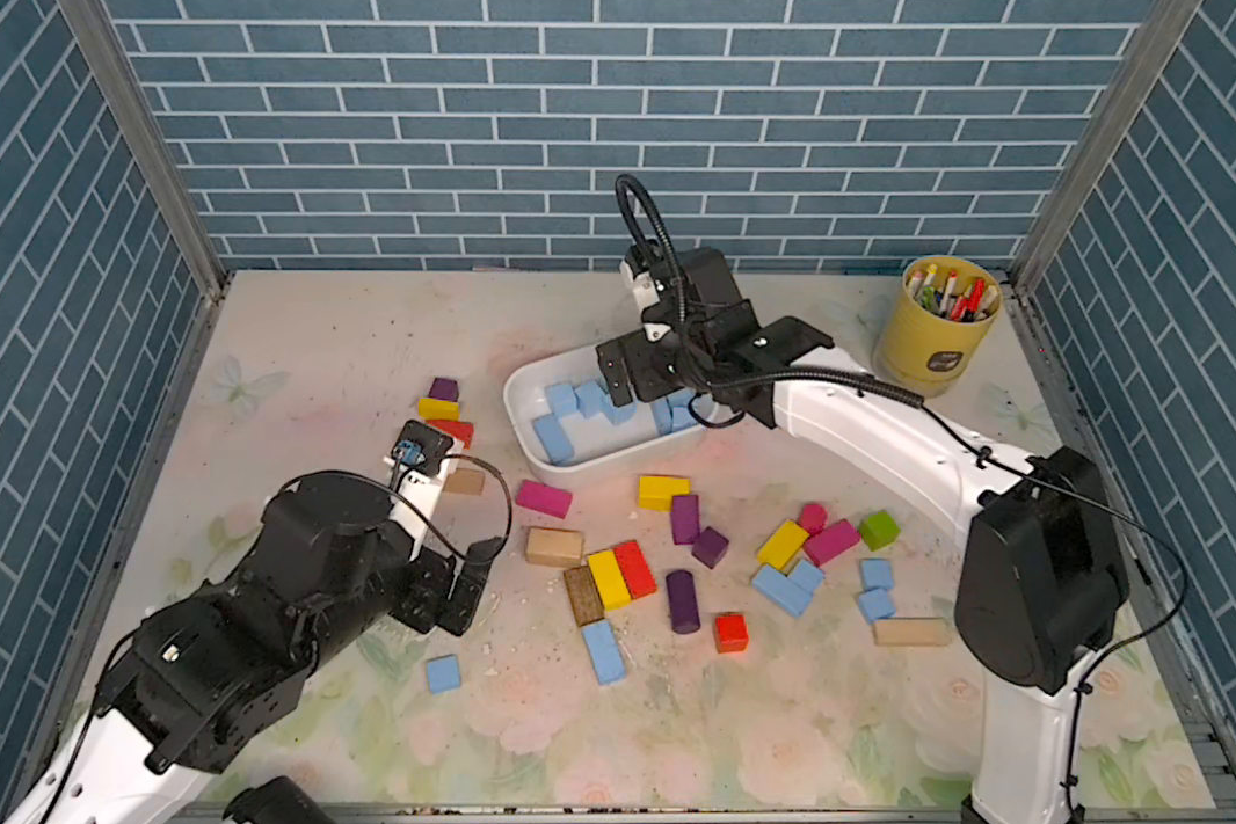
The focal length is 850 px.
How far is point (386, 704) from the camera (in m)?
0.854
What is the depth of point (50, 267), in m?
0.898
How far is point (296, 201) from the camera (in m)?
1.174
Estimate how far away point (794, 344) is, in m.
0.666
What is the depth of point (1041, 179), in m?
1.149
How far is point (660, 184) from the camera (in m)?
1.142
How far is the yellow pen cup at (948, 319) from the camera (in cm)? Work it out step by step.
Edge pixels: (948, 254), (948, 384)
Real span ≈ 15.8 cm
Span in the image = 384 - 254 = 130 px
Distance from the camera = focal length × real span / span in the image = 850 × 15.8 / 130 = 103.3 cm
